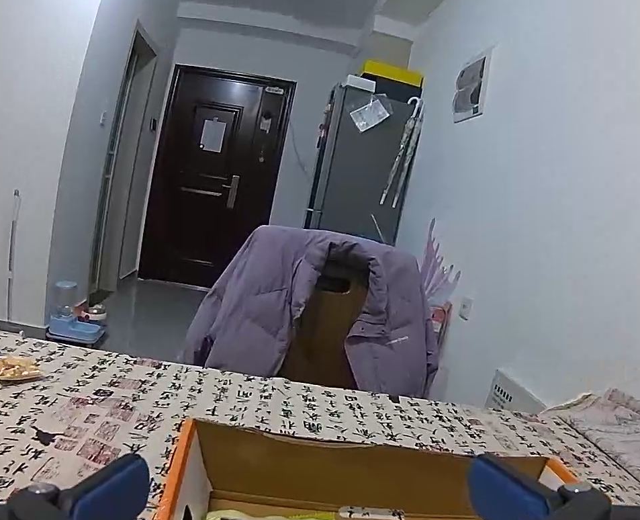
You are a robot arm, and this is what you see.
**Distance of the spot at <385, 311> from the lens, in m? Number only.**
1.24

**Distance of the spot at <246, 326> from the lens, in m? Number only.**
1.19

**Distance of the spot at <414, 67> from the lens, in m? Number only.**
3.44

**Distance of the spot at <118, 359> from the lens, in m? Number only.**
0.63

